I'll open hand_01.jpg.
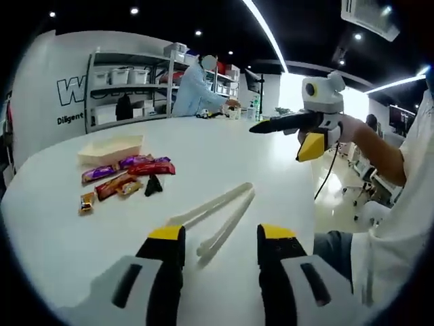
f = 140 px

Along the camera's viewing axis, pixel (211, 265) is 103mm out.
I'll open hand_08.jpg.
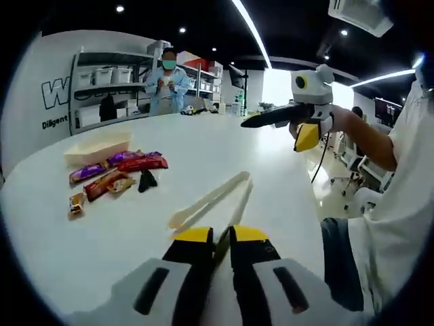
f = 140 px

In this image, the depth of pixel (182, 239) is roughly 85mm.
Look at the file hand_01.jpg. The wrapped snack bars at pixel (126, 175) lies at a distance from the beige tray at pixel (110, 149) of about 238mm.
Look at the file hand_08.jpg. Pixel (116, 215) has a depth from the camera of 122mm.
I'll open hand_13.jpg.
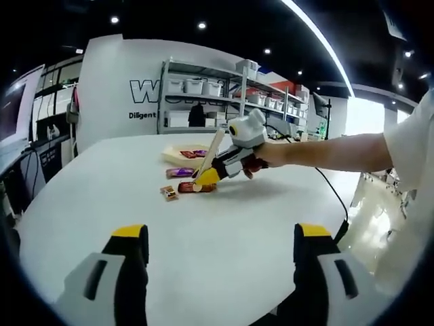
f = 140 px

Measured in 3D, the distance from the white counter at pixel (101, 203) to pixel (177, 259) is 201mm.
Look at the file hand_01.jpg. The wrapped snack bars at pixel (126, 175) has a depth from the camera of 208mm.
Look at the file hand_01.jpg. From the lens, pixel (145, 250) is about 69mm away.
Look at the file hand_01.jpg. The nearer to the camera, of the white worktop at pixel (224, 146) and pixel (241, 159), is pixel (241, 159).
